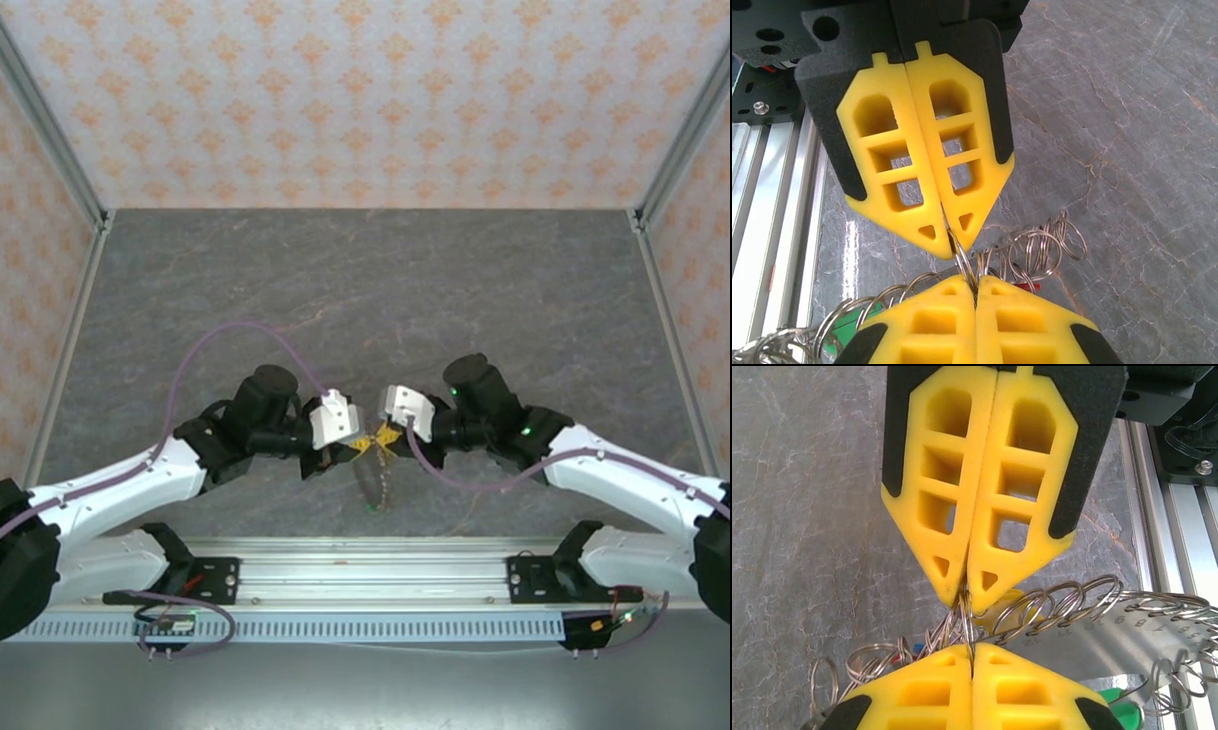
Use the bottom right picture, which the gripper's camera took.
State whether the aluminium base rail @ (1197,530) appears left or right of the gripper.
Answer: Right for the aluminium base rail @ (1197,530).
